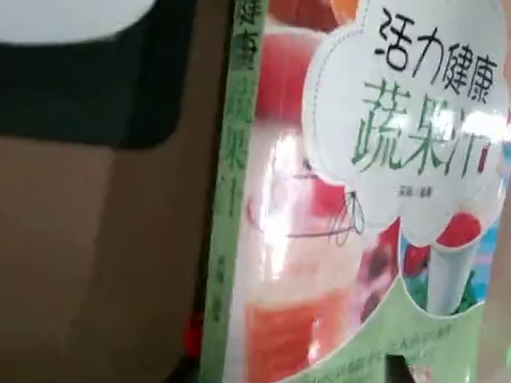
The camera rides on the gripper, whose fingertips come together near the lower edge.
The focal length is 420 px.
| end effector to the book at (373, 205) axial | 0.6cm |
| the book at (373, 205) sideways correction | Right: 2.7cm |
| Hand cam up/down from the gripper's centerline for the book at (373, 205) | Up |
